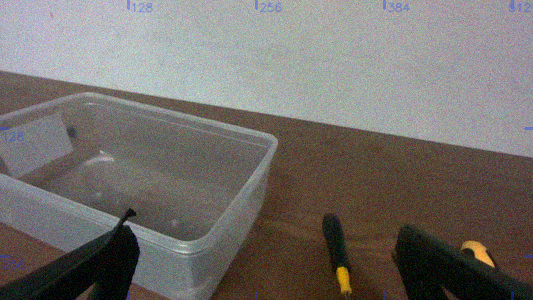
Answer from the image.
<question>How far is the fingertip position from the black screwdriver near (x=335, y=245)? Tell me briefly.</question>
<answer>Around 9.0 inches, I'd say.</answer>
